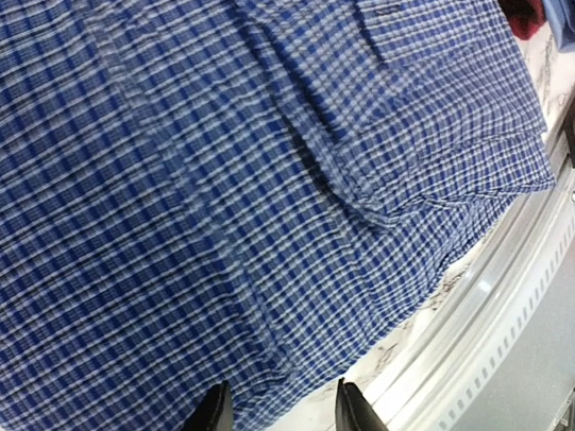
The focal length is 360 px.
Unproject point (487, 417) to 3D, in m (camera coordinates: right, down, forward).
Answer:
(0.188, 0.190, 0.264)

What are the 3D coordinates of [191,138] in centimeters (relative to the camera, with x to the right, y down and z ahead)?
(-3.1, -2.5, 11.3)

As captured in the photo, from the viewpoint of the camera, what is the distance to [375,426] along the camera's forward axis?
0.07 metres

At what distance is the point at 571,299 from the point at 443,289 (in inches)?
10.57

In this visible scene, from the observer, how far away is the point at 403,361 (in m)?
0.19

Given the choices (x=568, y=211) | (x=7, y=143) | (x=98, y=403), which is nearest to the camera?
(x=7, y=143)

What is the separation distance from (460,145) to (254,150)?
99 millimetres

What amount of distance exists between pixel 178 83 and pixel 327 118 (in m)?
0.05

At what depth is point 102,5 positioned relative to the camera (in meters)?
0.09

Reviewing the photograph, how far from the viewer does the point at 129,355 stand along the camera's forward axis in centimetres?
10.9

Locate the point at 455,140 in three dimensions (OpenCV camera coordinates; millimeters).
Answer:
(77, -34, 151)

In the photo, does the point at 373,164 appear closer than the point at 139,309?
No

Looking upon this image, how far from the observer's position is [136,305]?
0.11m

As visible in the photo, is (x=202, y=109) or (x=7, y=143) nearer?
(x=7, y=143)

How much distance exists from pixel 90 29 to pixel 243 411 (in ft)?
0.50

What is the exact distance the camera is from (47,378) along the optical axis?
0.10 m

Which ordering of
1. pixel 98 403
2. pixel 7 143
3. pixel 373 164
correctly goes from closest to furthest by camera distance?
pixel 7 143 < pixel 98 403 < pixel 373 164

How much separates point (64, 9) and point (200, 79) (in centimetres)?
5.3

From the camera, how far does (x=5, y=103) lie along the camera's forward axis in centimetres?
7.8

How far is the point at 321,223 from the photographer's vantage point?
0.14m

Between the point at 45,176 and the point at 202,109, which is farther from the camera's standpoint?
the point at 202,109

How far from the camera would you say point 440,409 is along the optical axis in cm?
21.8

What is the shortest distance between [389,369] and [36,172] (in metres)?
0.19
